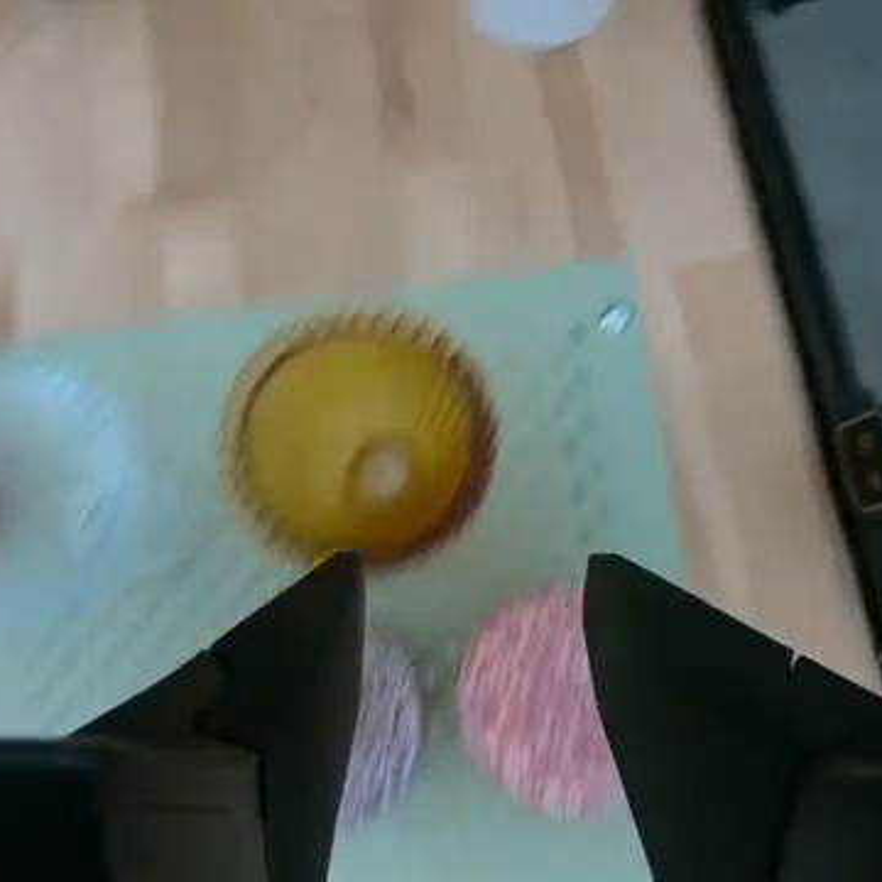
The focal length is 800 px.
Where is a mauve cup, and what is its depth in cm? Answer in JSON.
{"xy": [388, 721], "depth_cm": 22.8}
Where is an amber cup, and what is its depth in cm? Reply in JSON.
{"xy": [358, 442], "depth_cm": 19.5}
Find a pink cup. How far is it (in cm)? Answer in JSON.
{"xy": [552, 701], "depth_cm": 22.3}
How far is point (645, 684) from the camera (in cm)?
8.5
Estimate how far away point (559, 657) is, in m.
0.225
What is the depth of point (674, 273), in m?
0.434
